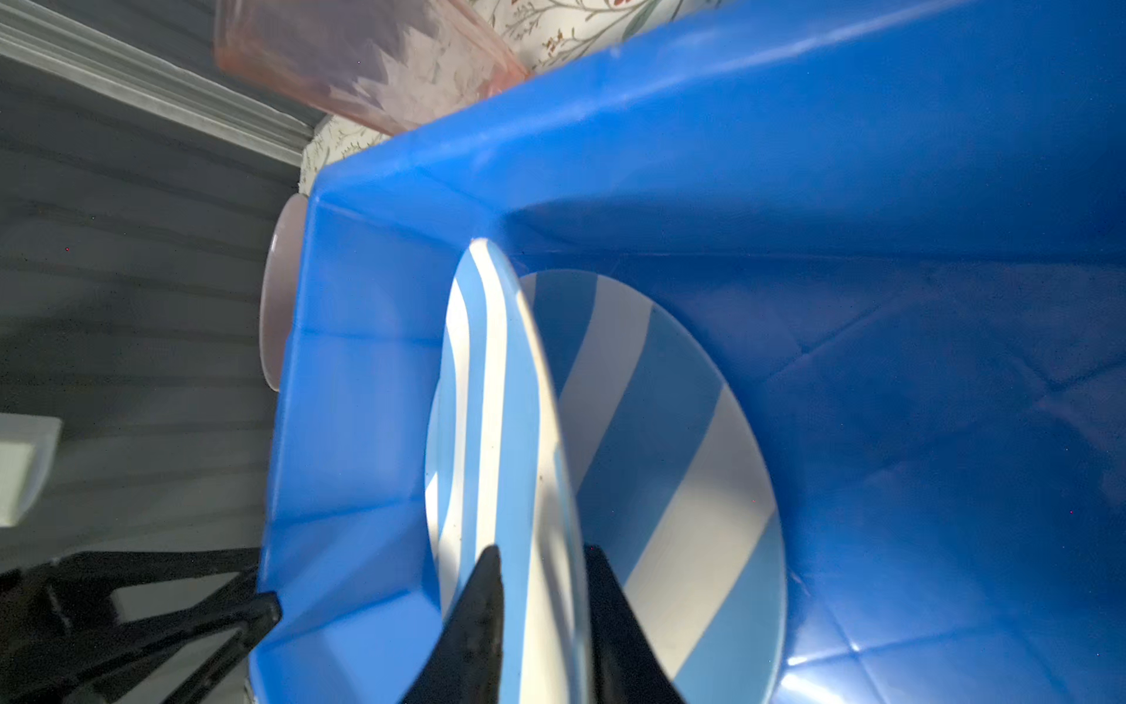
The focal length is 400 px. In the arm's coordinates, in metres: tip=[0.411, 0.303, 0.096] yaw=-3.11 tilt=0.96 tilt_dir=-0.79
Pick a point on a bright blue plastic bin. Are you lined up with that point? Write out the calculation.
Bright blue plastic bin: at (842, 174)
Spot straight below the gripper: (538, 568)
Error right in the picture ≈ 0.065 m
Error up in the picture ≈ 0.079 m
Picture right, in the arm's axes = (cos(yaw), sin(yaw)) = (cos(-3.11), sin(-3.11)) = (-1.000, -0.032)
Picture up, in the arm's axes = (-sin(yaw), cos(yaw)) = (0.032, -1.000)
Move = error right × picture right + error up × picture up = 0.065 × (-1.000, -0.032) + 0.079 × (0.032, -1.000) = (-0.062, -0.081) m
Goal = tip + move = (0.411, 0.303) + (-0.062, -0.081) = (0.349, 0.222) m
Length of the move = √((-0.062)² + (-0.081)²) = 0.102 m
Lined up (within 0.02 m)? 0.102 ≥ 0.02, so no
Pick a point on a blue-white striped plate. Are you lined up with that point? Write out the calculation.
Blue-white striped plate: at (670, 480)
Spot straight below the gripper: (538, 568)
Error right in the picture ≈ 0.000 m
Error up in the picture ≈ 0.012 m
Picture right, in the arm's axes = (cos(yaw), sin(yaw)) = (cos(-3.11), sin(-3.11)) = (-1.000, -0.032)
Picture up, in the arm's axes = (-sin(yaw), cos(yaw)) = (0.032, -1.000)
Move = error right × picture right + error up × picture up = 0.000 × (-1.000, -0.032) + 0.012 × (0.032, -1.000) = (0.000, -0.012) m
Goal = tip + move = (0.411, 0.303) + (0.000, -0.012) = (0.411, 0.291) m
Length of the move = √(0.000² + (-0.012)²) = 0.012 m
Lined up (within 0.02 m)? 0.012 < 0.02, so yes
